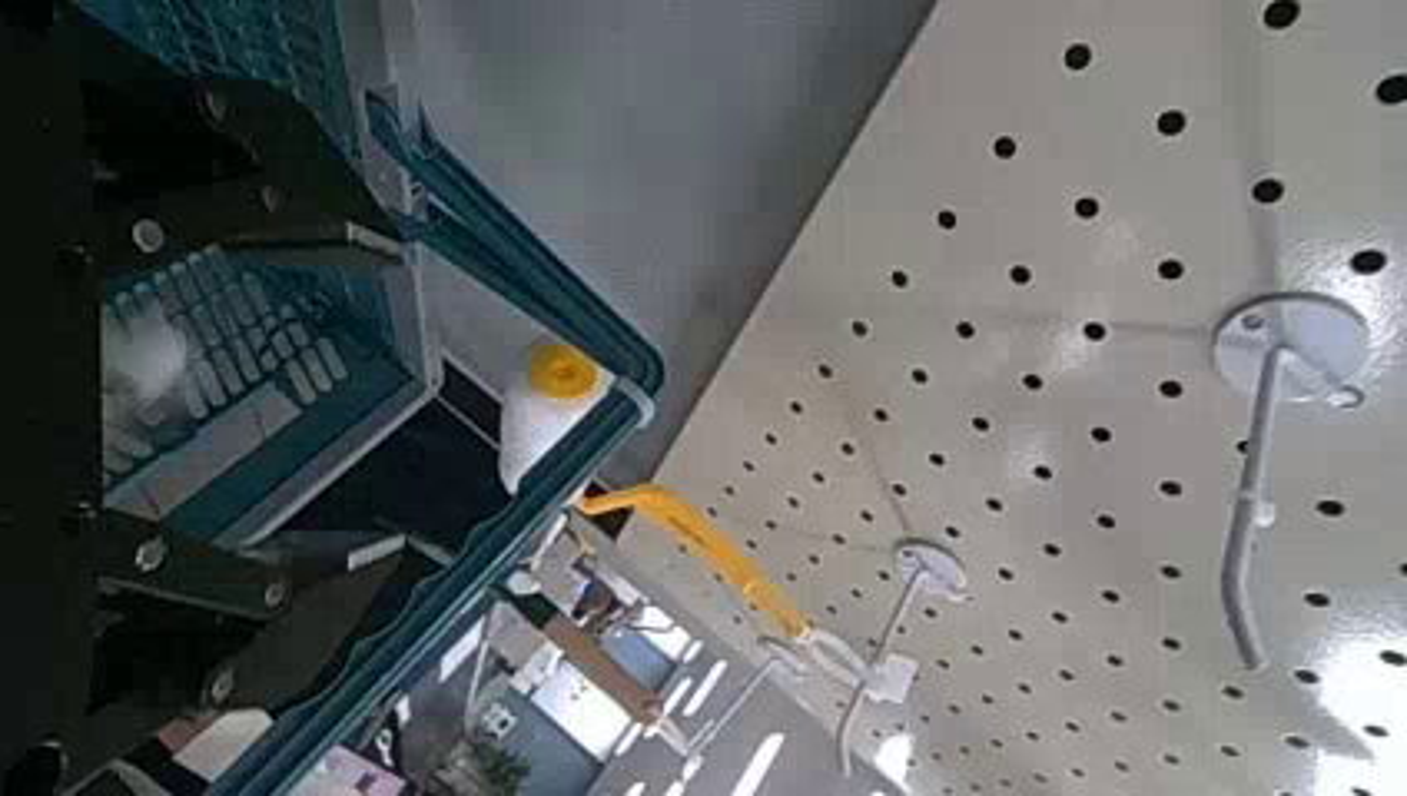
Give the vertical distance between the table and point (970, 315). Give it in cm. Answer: About 2.8 centimetres
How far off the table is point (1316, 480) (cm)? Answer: About 2.8 centimetres
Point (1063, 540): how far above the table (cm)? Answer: About 2.8 centimetres
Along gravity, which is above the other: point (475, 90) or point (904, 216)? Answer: Point (904, 216)
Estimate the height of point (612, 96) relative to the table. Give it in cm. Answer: About 0.0 centimetres
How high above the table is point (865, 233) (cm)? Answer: About 2.8 centimetres
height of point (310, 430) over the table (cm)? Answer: About 15.1 centimetres
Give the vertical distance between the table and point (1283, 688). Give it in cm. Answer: About 2.8 centimetres
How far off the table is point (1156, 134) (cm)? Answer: About 2.8 centimetres
